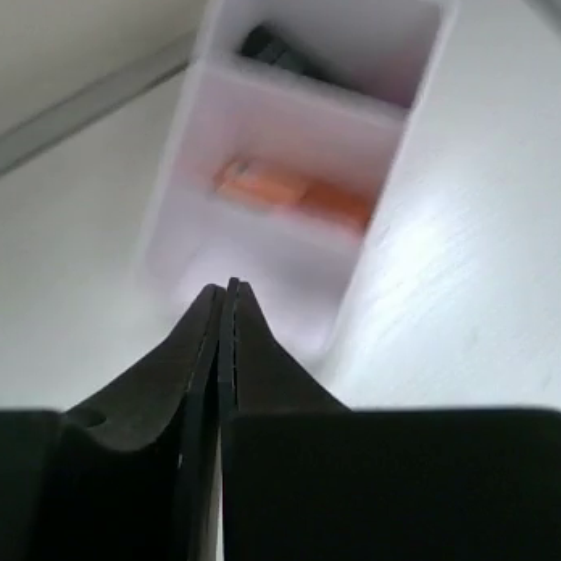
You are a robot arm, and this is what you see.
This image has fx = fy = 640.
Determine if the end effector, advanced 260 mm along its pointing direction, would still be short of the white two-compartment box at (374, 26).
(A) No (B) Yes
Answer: (A)
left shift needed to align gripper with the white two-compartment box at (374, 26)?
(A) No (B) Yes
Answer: (A)
